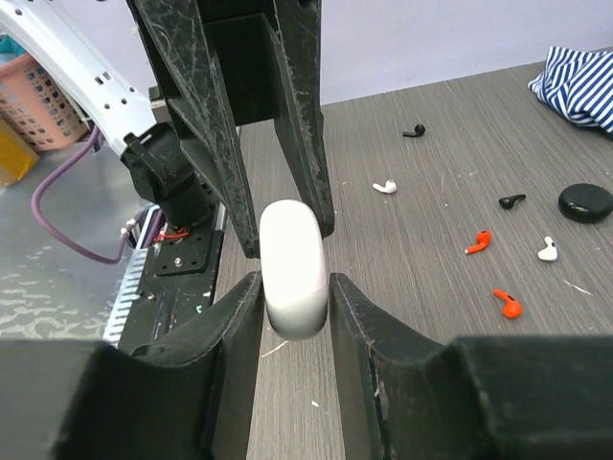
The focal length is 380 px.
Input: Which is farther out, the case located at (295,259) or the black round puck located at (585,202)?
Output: The black round puck is further.
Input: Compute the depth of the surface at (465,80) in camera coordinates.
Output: Close to 62.3 centimeters.
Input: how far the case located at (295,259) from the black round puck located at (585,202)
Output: About 41.1 centimeters.
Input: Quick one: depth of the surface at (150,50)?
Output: 14.1 centimeters, roughly.
